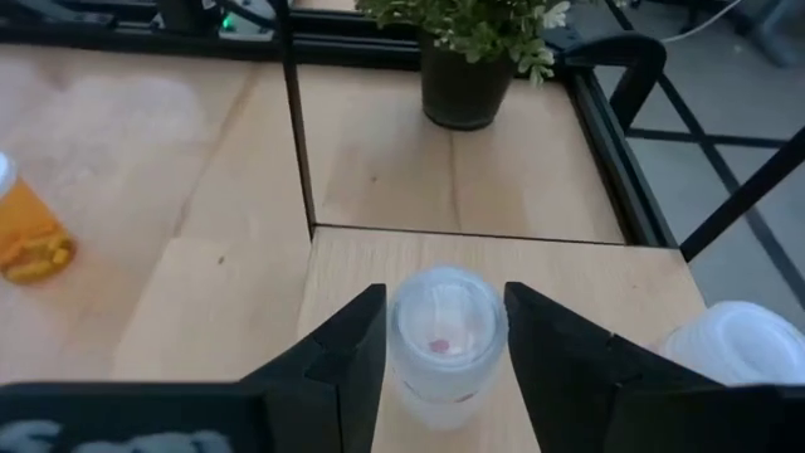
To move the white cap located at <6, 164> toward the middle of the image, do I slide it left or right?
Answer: Right.
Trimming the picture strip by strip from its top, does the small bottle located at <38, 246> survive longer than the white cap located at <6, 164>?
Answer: Yes.
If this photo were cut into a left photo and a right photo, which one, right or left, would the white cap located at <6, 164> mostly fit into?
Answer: Left.
